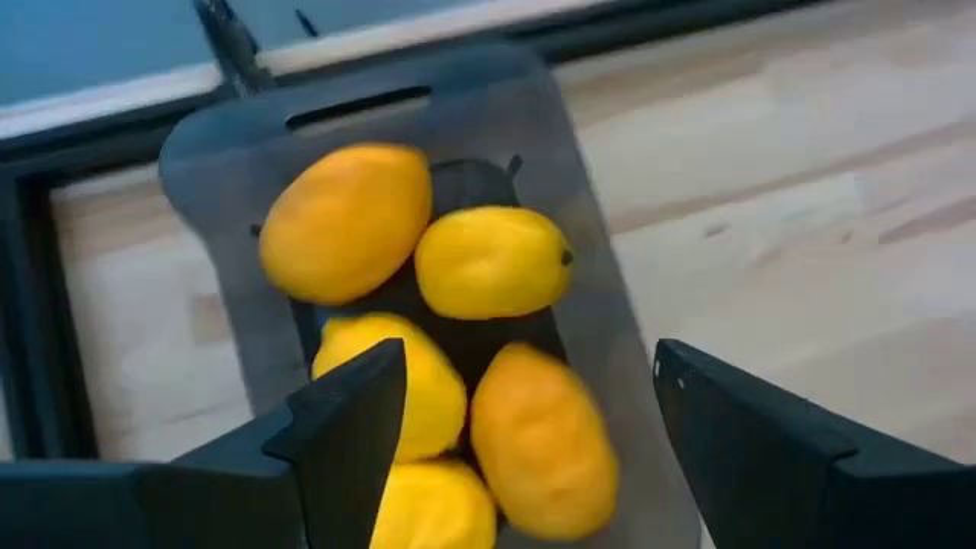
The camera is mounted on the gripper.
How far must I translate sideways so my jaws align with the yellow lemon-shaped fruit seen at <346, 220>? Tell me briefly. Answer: Roughly 2.6 inches left.
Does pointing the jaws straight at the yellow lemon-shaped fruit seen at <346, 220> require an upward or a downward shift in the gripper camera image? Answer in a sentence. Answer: Nudge it up.
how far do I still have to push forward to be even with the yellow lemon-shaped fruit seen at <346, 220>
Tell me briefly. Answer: 3.6 inches from the fingertips.
